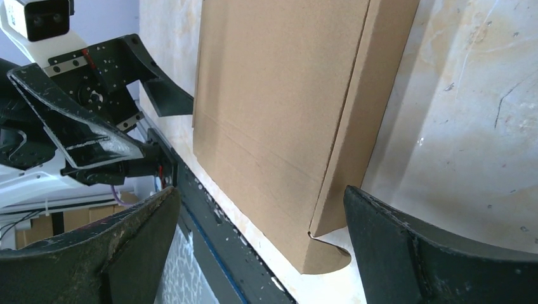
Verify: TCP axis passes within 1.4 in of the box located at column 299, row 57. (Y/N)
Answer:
N
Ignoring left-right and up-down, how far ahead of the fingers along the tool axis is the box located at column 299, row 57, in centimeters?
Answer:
The box located at column 299, row 57: 5.8 cm.
